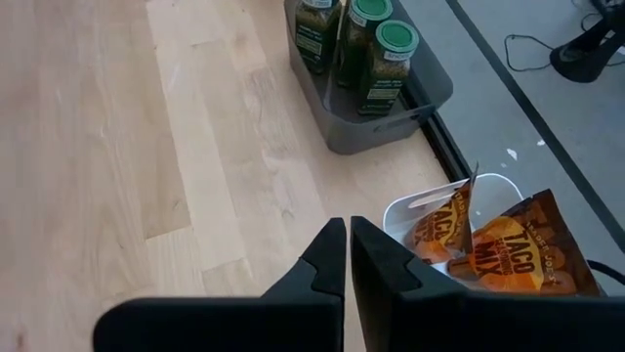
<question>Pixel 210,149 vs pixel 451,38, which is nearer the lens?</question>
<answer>Pixel 210,149 sits closer.</answer>
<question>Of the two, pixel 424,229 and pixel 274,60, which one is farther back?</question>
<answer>Pixel 274,60 is further away.</answer>
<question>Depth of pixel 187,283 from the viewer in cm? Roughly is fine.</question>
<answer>Roughly 31cm from the viewpoint.</answer>
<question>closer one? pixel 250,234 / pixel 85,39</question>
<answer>Pixel 250,234 is nearer.</answer>
